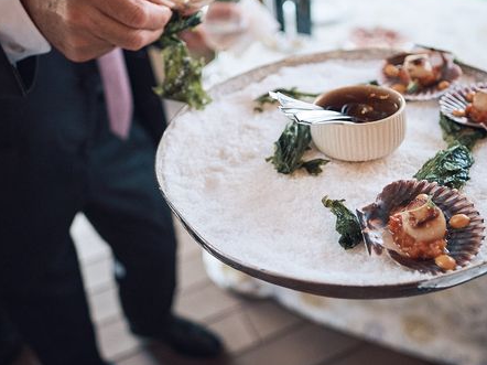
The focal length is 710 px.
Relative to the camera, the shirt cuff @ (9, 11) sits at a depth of 653 millimetres.
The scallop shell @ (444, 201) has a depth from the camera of 590 millimetres.
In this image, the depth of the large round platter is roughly 617 millimetres.
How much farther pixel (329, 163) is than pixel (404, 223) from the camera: 108 millimetres.
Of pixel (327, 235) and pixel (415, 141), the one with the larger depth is pixel (415, 141).
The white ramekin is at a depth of 636 millimetres.
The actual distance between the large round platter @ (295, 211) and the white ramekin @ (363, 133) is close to 92 millimetres.
